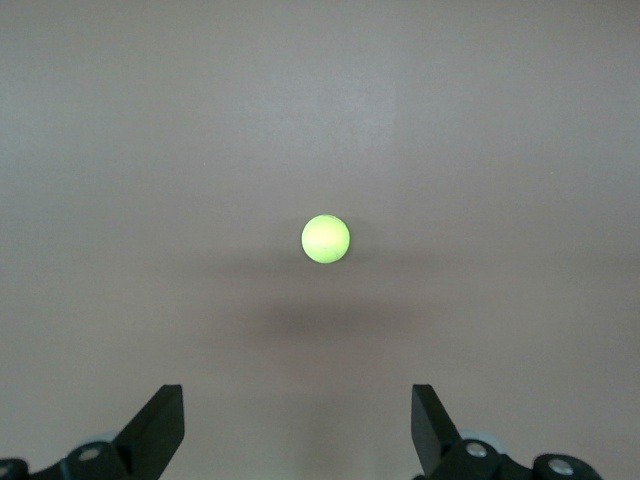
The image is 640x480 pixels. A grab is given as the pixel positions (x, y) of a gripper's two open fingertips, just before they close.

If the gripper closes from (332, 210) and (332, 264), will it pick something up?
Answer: Yes

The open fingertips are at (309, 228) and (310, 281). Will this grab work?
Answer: No

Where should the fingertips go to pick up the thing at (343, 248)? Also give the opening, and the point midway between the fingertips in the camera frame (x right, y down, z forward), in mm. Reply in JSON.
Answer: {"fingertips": [[296, 234], [356, 241]], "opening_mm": 84, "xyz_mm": [5, -9, 543]}

